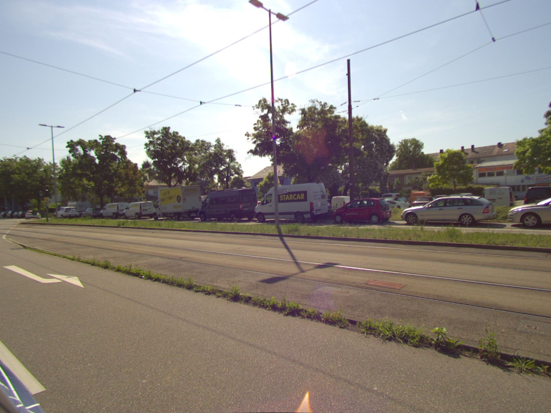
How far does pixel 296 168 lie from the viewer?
84.7 feet

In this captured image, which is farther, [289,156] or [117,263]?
[289,156]

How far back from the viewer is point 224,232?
54.8ft

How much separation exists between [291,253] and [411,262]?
132 inches

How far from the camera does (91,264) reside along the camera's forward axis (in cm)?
957

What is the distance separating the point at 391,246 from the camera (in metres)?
10.4

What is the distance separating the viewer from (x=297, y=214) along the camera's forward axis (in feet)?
77.5

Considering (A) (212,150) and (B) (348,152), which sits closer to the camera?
(B) (348,152)

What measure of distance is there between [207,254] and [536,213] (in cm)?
1433

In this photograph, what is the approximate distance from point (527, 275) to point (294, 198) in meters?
17.7

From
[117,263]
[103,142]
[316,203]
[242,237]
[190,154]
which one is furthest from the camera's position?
[103,142]

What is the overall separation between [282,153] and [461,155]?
26.1m

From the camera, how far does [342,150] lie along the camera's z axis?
2545 centimetres

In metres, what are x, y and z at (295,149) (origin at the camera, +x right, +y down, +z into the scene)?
(1.50, -4.08, 25.32)

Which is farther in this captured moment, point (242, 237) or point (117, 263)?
point (242, 237)

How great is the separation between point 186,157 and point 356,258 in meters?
26.2

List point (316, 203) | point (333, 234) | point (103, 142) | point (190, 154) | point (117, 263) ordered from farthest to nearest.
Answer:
1. point (103, 142)
2. point (190, 154)
3. point (316, 203)
4. point (333, 234)
5. point (117, 263)

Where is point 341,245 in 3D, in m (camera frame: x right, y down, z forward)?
(2.15, 1.23, 11.17)

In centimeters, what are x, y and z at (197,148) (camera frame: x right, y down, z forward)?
(-724, -522, 3191)

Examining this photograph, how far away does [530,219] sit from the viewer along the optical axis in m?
15.2

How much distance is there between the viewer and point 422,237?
34.5ft

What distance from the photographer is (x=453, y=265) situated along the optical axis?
7252 mm

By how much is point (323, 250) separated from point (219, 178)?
24.5 meters
